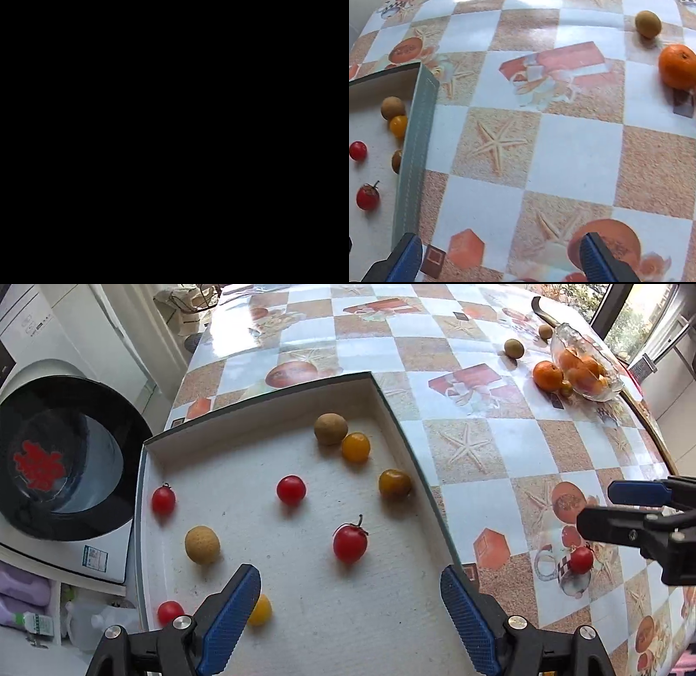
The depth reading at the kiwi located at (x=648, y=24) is 7.7 inches.
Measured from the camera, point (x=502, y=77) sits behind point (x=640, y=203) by 2.5 inches.
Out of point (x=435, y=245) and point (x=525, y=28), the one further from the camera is point (x=525, y=28).
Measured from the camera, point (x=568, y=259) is 6.3 inches away.
